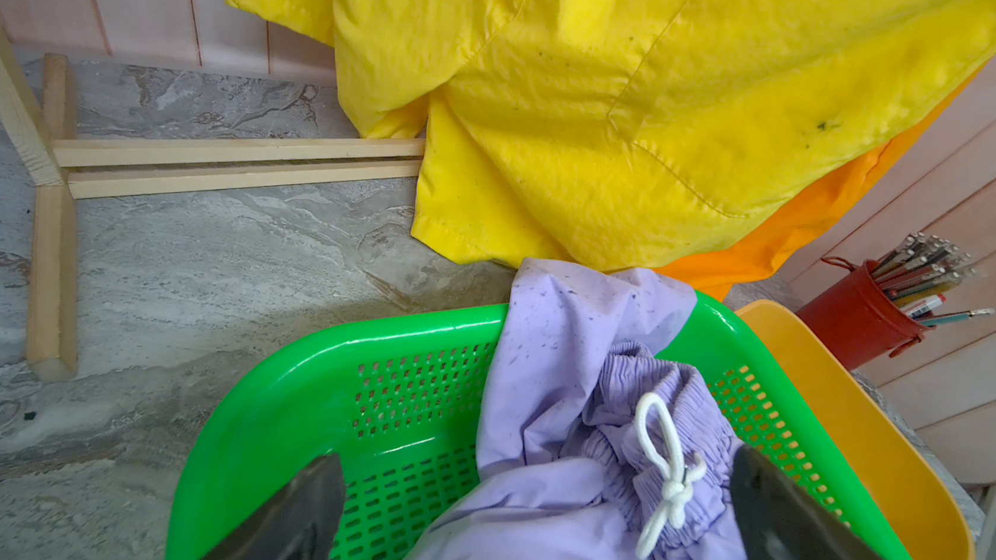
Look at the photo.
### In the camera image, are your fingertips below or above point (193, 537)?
above

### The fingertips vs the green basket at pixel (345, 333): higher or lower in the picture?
lower

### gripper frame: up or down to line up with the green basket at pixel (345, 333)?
down

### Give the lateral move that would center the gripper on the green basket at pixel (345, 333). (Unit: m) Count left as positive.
0.095

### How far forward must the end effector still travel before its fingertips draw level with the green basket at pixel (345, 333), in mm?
96

